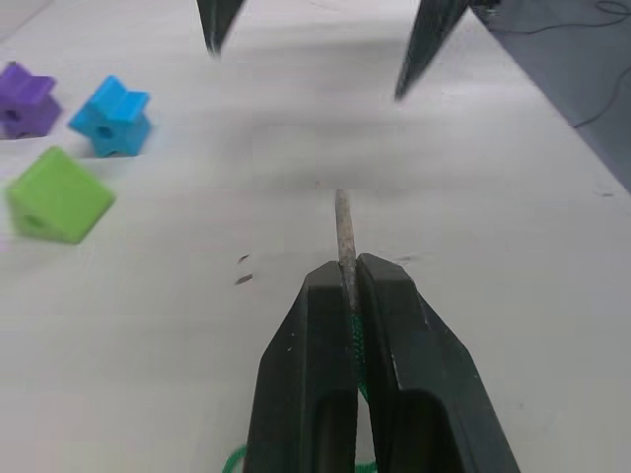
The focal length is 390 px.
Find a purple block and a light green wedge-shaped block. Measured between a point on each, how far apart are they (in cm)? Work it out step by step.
Purple block: at (30, 110), depth ≈ 21.2 cm
Light green wedge-shaped block: at (57, 201), depth ≈ 16.0 cm
Difference in the image plane ≈ 7.4 cm
Depth difference = 21.2 - 16.0 = 5.2 cm
Distance = √(difference in the image plane² + depth difference²) = √(7.4² + 5.2²) = 9.0 cm
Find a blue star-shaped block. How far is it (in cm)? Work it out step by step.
Pixel: (112, 118)
Edges: (94, 148), (142, 92)
Apparent size = √((142 - 94)² + (148 - 92)²) = 74 px
True size ≈ 3.8 cm
Distance = focal length · true size / apparent size = 390 · 3.8 / 74 = 20.0 cm
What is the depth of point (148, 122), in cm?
21.7
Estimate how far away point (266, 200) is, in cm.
17.5
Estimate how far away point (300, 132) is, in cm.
20.8
